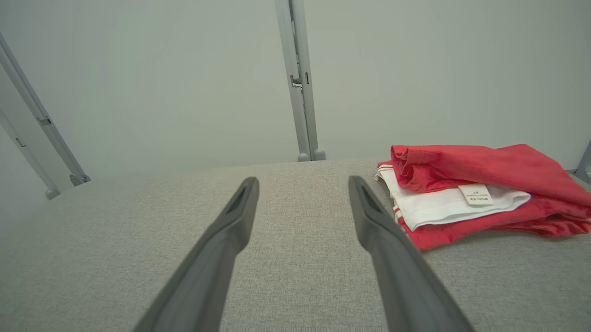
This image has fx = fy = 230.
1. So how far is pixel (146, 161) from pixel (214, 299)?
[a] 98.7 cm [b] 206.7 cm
[a] 98.7 cm
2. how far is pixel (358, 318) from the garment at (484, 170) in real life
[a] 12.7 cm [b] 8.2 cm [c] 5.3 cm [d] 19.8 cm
[d] 19.8 cm
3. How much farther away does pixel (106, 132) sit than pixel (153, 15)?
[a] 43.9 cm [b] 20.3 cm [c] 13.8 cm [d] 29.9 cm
[b] 20.3 cm
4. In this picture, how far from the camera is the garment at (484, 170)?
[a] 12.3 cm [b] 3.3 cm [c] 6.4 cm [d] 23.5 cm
[d] 23.5 cm
